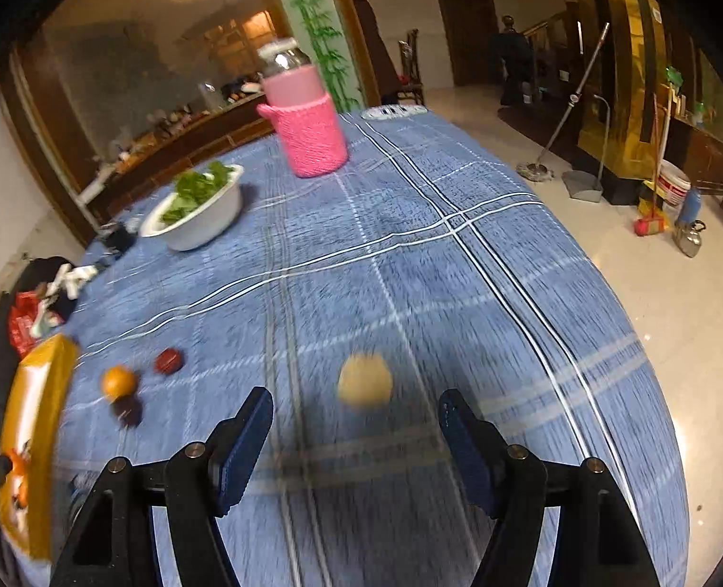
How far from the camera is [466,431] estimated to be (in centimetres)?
7.8

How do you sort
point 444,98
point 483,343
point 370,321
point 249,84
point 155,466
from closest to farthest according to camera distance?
point 155,466 → point 483,343 → point 370,321 → point 249,84 → point 444,98

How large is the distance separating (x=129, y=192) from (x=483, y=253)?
142.5cm

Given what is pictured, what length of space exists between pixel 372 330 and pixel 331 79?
3.985ft

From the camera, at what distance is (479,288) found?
0.176m

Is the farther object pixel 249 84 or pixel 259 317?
pixel 249 84

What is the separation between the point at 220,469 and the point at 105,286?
1.495ft

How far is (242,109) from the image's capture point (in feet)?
2.850

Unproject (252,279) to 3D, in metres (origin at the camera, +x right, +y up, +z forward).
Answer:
(-0.093, 0.013, 0.236)

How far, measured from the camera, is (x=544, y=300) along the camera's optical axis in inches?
6.10

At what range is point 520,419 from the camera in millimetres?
117

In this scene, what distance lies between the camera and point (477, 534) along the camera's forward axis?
0.291 feet

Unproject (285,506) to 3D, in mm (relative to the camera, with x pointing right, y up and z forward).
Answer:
(-38, -108, 116)

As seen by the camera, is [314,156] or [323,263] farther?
[314,156]

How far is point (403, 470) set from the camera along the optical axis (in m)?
0.119

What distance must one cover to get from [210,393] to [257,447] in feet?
0.374

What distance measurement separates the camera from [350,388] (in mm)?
140

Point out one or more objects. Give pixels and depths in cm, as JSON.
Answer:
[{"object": "blurred pale yellow fruit", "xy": [365, 379], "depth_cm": 14.0}]
